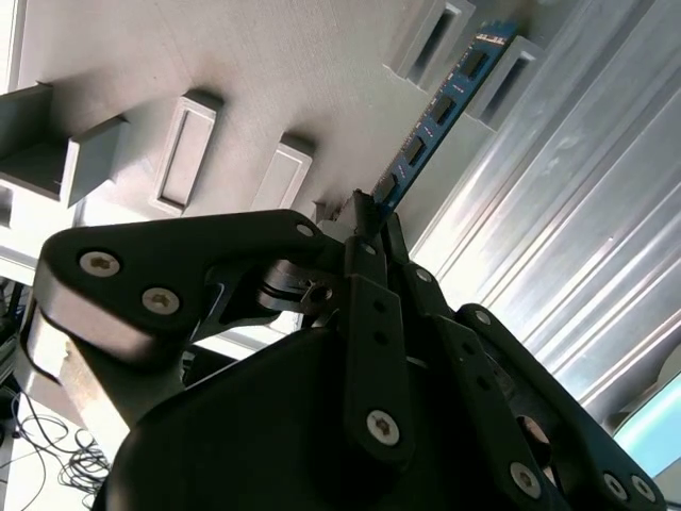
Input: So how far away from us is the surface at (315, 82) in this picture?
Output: Roughly 19.1 cm.
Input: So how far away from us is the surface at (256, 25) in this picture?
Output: Roughly 17.8 cm.
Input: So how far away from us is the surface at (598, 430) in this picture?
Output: Roughly 9.3 cm.
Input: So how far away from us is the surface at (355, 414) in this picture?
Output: Roughly 6.6 cm.
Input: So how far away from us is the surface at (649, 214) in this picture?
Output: Roughly 23.4 cm.
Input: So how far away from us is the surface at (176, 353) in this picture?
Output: Roughly 7.4 cm.
